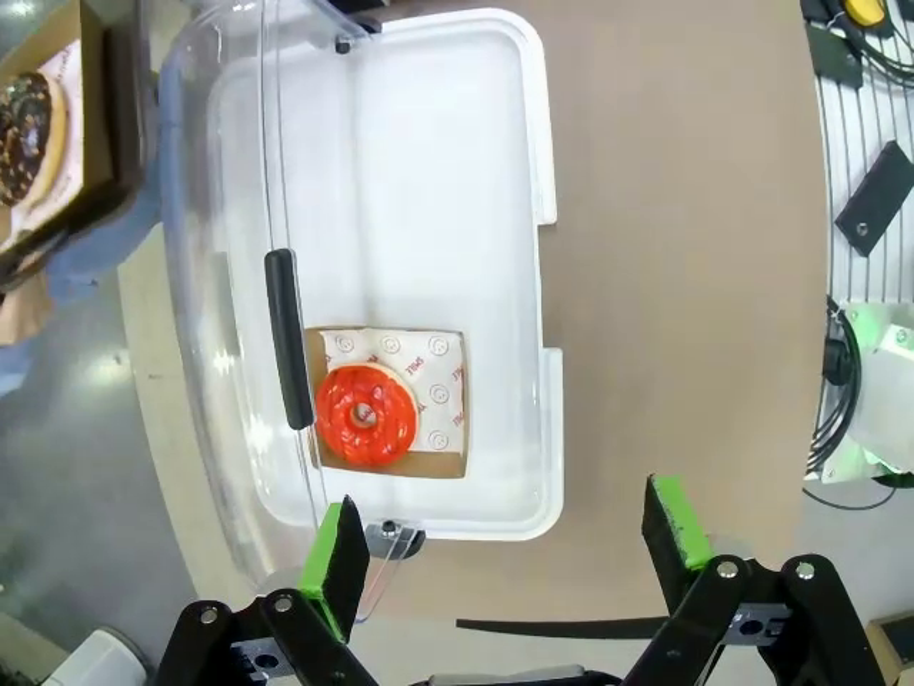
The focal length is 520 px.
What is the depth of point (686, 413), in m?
0.423
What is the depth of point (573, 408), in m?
0.438
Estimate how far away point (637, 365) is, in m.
0.420
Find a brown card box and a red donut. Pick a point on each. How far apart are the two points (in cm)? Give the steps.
Brown card box: at (430, 465), depth: about 44.9 cm
Red donut: at (366, 408), depth: about 43.5 cm
Difference in the image plane: about 7.5 cm
Depth difference = 44.9 - 43.5 = 1.4 cm
Total distance = sqrt(difference in the image plane^2 + depth difference^2) = sqrt(7.5^2 + 1.4^2) = 7.6 cm
